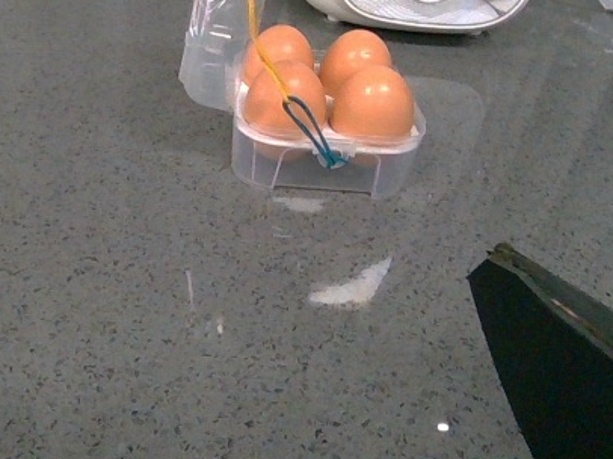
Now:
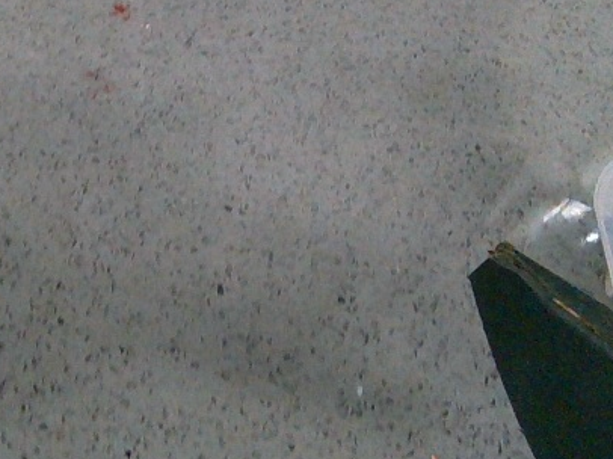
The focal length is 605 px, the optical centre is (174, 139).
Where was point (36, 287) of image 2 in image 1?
out of view
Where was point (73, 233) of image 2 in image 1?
out of view
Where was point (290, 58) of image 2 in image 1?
[75, 43]
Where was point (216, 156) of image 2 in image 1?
[19, 75]
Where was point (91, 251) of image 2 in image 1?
out of view
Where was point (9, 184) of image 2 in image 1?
out of view
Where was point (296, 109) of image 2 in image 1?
[72, 59]
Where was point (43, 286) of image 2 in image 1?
out of view
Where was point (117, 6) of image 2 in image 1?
out of view
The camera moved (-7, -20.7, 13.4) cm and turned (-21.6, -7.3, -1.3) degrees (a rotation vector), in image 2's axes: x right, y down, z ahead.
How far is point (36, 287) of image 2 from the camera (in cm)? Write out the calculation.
In image 1: out of view, so can't triangulate
Depth by eye ≈ 21.8 cm
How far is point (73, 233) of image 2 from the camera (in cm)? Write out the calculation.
In image 1: out of view, so can't triangulate
Depth by eye ≈ 23.1 cm
